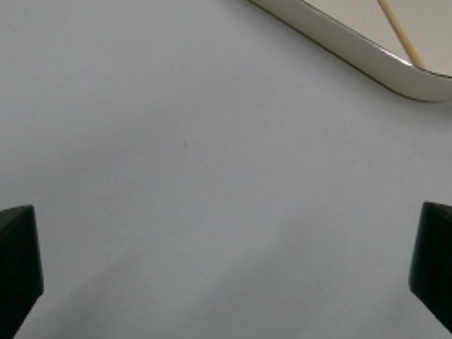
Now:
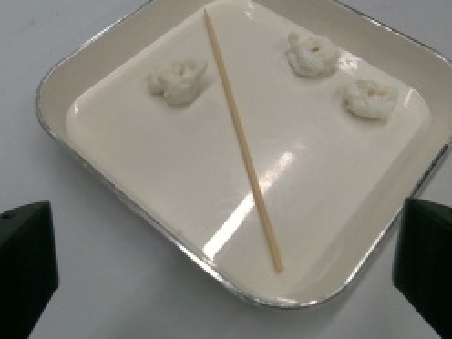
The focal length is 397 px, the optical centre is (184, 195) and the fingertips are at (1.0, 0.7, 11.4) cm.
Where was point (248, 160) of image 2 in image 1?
[391, 15]
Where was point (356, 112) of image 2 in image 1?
out of view
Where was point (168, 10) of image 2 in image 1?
out of view
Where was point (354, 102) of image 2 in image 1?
out of view
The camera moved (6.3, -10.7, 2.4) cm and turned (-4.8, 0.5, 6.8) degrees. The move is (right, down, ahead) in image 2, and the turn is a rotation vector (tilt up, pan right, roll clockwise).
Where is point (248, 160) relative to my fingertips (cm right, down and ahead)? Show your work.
Match in image 1: (391, 15)
Lens distortion: small
With the camera's turn undone = (391, 15) rotated by (4.8, -0.5, -6.8) degrees = (370, -50)
Shift in y = -50 − 160 = -210 px
Pixels from centre = -50 − 195 = -245 px
Depth = (focal length × move down − pixels from centre × move ahead) ÷ shift = (397 × (-10.7) − (-245) × 2.4) ÷ (-210) = (-4247.9 − (-588)) ÷ (-210) = -3659.9 ÷ (-210) = 17.4 cm
Right of the camera = (x − centre x) × depth ÷ focal length = (248 − 184) × 17.4 ÷ 397 = 2.8 cm
Down from the camera = (y − centre y) × depth ÷ focal length = (160 − 195) × 17.4 ÷ 397 = -1.5 cm
From the fingertips = (right, down, depth) − fingertips = (2.8, -1.5, 17.4) − (1.0, 0.7, 11.4) = (1.8, -2.2, 6.0) cm
If I closed now, would that point be between the fingertips? no
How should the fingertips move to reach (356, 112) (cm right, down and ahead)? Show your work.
Match in image 1: out of view, so can't triangulate
Depth ≈ 17.9 cm
Right of the camera = (x − centre x) × depth ÷ focal length = (356 − 184) × 17.9 ÷ 397 = 7.8 cm
Down from the camera = (y − centre y) × depth ÷ focal length = (112 − 195) × 17.9 ÷ 397 = -3.7 cm
From the fingertips = (right, down, depth) − fingertips = (7.8, -3.7, 17.9) − (1.0, 0.7, 11.4) = (6.8, -4.4, 6.5) cm
If I closed now, would that point be between the fingertips? no
